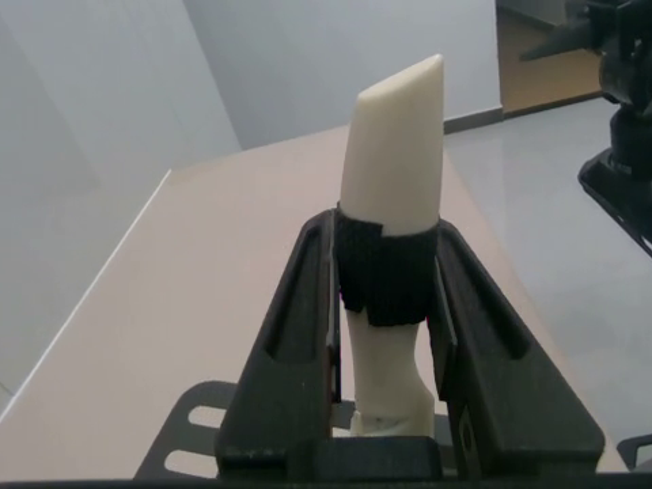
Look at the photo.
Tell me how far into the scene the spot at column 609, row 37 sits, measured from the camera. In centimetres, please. 44.3 centimetres.
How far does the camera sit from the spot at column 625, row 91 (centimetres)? 47.3 centimetres.
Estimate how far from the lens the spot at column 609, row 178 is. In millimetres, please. 545 millimetres.
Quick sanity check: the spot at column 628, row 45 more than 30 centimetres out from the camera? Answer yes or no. Yes.
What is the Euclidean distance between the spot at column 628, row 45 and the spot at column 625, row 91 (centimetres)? 5.2 centimetres.
